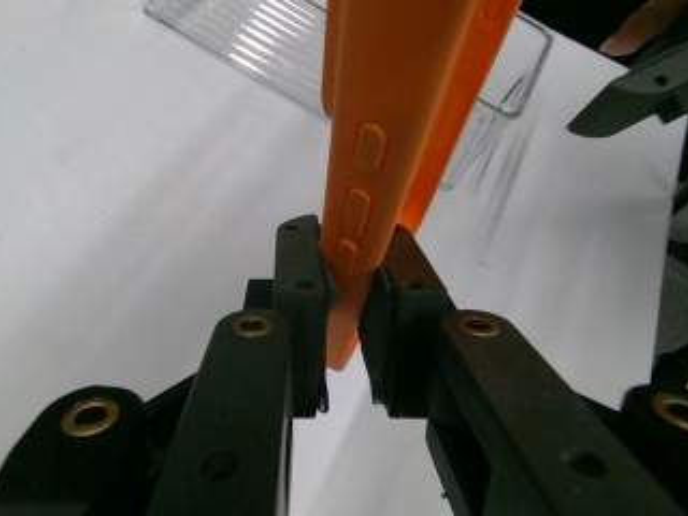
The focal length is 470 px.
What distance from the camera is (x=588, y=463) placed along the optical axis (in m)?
0.053

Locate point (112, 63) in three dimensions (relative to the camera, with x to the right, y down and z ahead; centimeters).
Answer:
(-15.0, -12.6, 29.1)

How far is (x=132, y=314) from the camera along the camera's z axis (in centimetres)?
22.6

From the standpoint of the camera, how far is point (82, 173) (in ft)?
0.827

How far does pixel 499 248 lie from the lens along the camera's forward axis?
0.313 meters

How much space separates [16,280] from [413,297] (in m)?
0.219

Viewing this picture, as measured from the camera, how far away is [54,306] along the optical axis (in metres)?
0.217

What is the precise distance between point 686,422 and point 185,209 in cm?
24.4

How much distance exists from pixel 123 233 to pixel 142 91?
10.3 centimetres

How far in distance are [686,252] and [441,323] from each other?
1473 millimetres

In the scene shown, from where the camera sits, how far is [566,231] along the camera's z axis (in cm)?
33.6

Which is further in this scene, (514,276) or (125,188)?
(514,276)

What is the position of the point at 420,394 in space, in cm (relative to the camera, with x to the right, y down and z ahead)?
(1.4, 2.6, 8.9)

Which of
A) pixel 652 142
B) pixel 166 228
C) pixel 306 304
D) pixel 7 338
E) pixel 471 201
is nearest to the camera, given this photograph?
pixel 306 304

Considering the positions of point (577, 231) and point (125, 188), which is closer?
point (125, 188)

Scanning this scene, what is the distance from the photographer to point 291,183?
289 mm

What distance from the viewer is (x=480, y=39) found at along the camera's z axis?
0.330 feet
